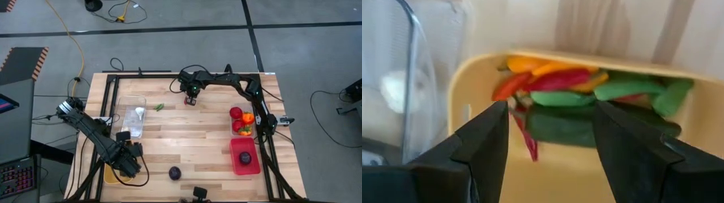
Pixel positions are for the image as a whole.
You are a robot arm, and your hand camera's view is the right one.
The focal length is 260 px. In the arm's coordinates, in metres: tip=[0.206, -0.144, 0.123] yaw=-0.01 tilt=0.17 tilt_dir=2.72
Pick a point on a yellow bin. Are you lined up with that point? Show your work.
Yellow bin: at (717, 121)
Spot straight below the gripper: (559, 60)
Offset right in the image: about 0.118 m
Offset up in the image: about -0.043 m
Image right, in the arm's axes = (cos(yaw), sin(yaw)) = (cos(-0.01), sin(-0.01)) = (1.000, -0.010)
Image up, in the arm's axes = (-sin(yaw), cos(yaw)) = (0.010, 1.000)
Move = offset right * image right + offset up * image up = 0.118 * (1.000, -0.010) + (-0.043) * (0.010, 1.000) = (0.118, -0.044) m
New position = tip + move = (0.206, -0.144) + (0.118, -0.044) = (0.324, -0.188) m
Length of the move = sqrt(0.118^2 + (-0.044)^2) = 0.126 m
Lined up (within 0.02 m)? 0.126 >= 0.02, so no
